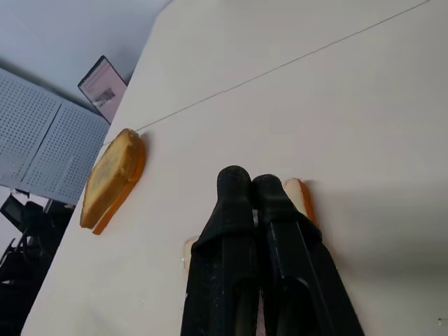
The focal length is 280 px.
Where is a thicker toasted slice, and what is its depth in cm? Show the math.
Position in the image: (117, 171)
Edge pixels: (80, 225), (140, 138)
Span in pixels = sqrt((140 - 80)^2 + (225 - 138)^2) = 106 px
Physical span: about 14.8 cm
Distance = focal length * physical span / span in pixels = 280 * 14.8 / 106 = 39.1 cm
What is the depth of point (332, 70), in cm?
19.0
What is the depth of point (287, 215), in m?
0.07
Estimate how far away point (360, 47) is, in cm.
18.0
